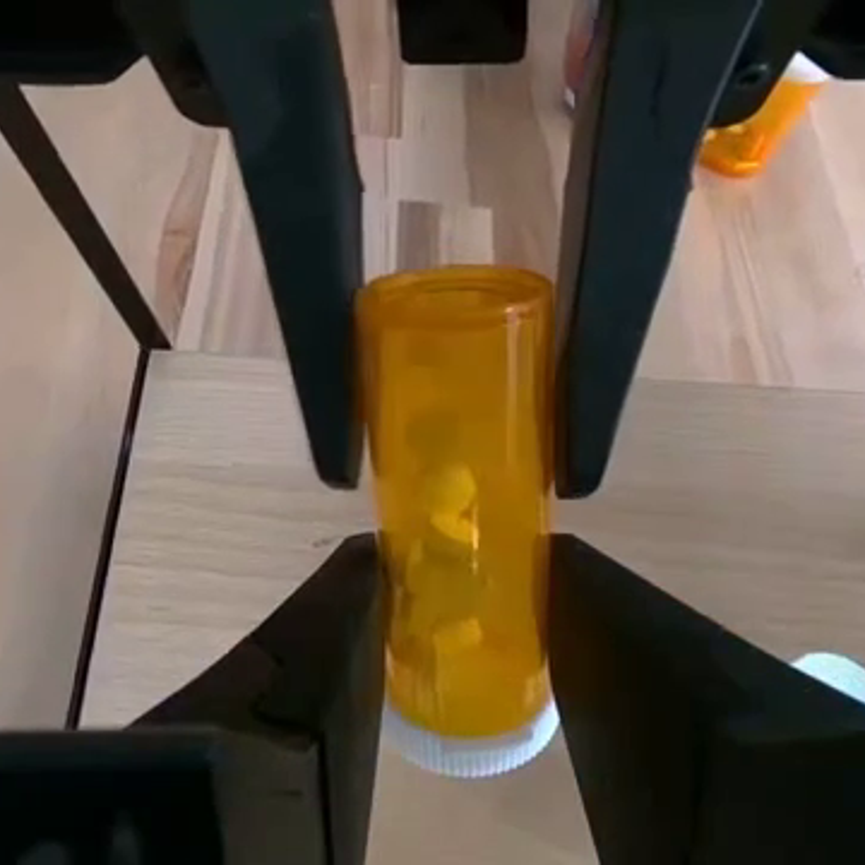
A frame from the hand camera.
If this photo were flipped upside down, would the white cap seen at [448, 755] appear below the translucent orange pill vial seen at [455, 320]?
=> No
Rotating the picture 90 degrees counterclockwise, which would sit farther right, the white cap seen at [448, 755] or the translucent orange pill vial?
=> The white cap
